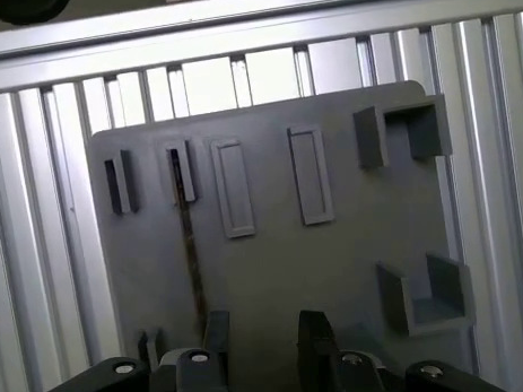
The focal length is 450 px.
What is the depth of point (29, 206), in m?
0.275
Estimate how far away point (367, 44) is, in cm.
28.0
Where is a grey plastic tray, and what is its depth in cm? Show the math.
Location: (312, 193)
Endpoints: (117, 301), (446, 246)
Size in the image = √((446 − 117)² + (301 − 246)²) = 334 px
True size ≈ 20.6 cm
Distance from the camera = focal length × true size ÷ size in the image = 450 × 20.6 ÷ 334 = 27.8 cm
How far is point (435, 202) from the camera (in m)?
0.274
